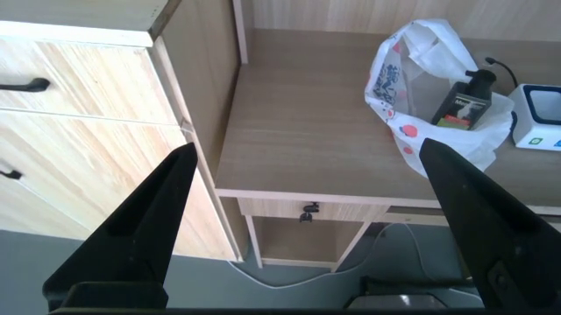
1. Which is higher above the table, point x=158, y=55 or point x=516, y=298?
point x=516, y=298
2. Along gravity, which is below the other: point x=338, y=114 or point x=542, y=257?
point x=338, y=114
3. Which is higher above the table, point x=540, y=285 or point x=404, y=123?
point x=540, y=285
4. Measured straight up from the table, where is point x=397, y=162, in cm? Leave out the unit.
0.0
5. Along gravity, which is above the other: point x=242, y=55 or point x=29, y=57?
point x=29, y=57
